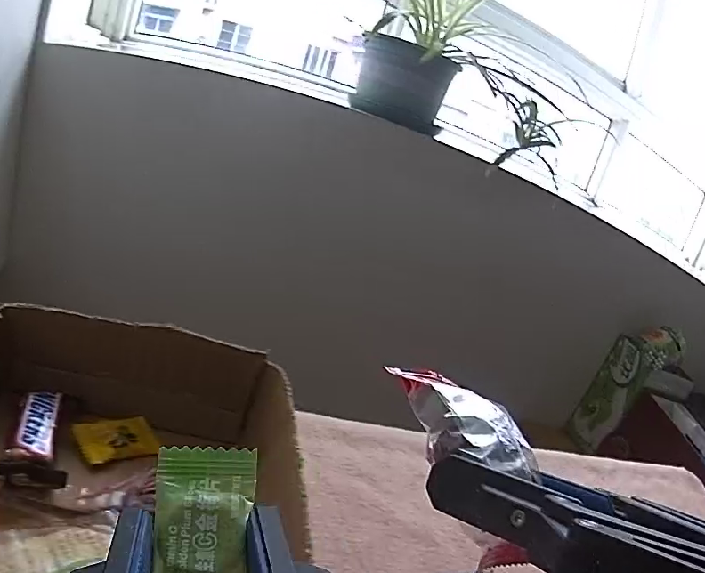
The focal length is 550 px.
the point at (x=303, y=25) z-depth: 137.6 centimetres.
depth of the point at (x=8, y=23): 44.0 centimetres.
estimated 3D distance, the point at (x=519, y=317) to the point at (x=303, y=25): 95.4 centimetres.
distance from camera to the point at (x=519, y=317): 94.7 centimetres.
